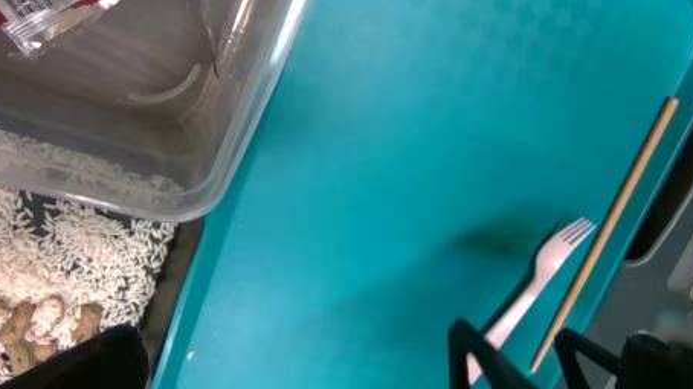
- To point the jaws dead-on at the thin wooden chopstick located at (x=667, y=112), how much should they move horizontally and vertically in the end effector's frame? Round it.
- 0.21 meters right and 0.04 meters down.
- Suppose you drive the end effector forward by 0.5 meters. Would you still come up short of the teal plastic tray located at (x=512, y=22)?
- No.
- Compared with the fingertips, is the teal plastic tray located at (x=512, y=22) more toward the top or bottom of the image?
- Top.
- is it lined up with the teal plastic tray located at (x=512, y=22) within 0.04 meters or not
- No.
